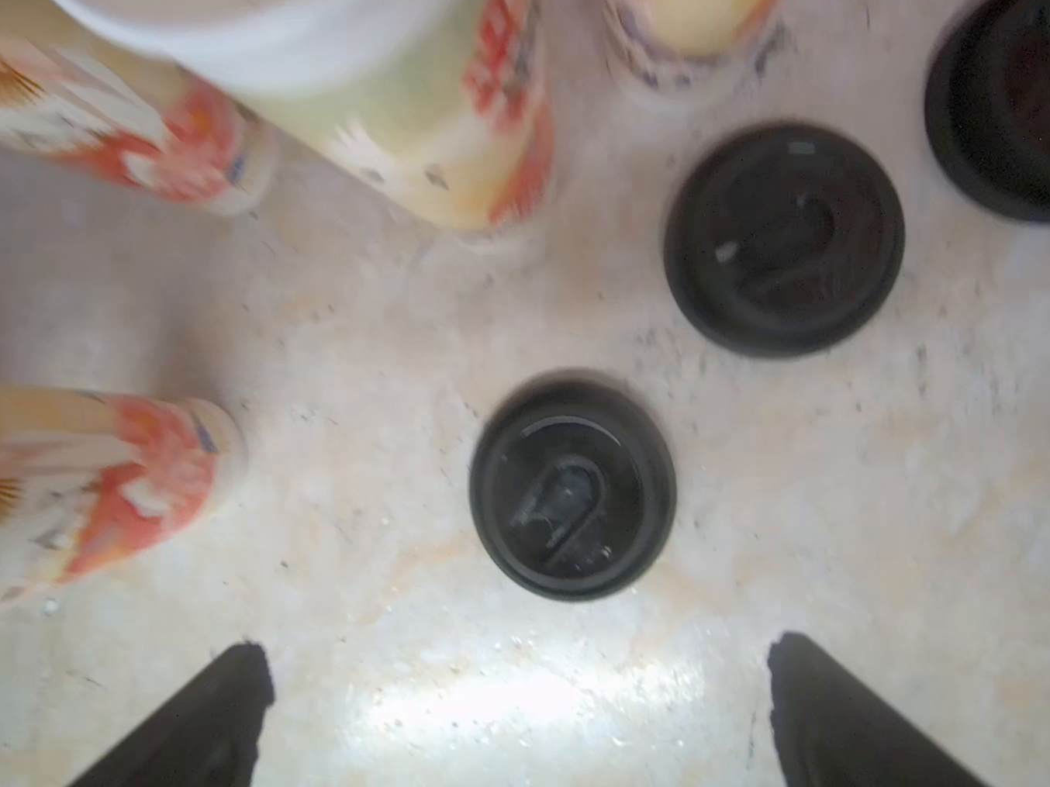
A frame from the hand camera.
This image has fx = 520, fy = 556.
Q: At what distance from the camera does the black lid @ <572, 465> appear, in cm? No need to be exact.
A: 22
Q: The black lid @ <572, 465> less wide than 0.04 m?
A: No
